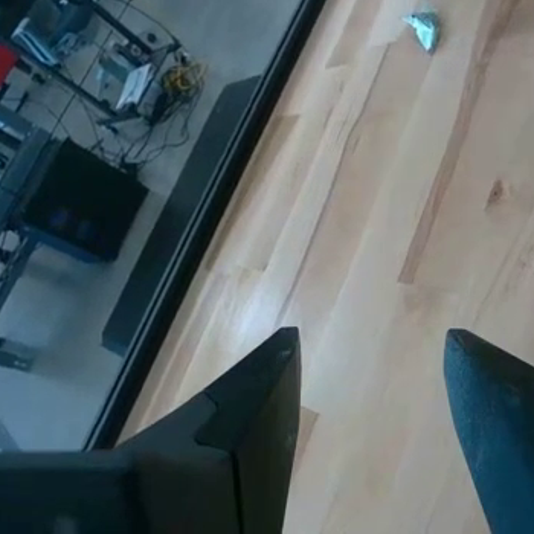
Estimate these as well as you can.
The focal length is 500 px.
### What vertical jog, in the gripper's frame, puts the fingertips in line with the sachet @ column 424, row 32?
Up by 9.5 centimetres

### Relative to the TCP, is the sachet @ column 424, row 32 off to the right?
Yes

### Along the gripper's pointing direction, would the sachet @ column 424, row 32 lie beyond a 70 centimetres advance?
No

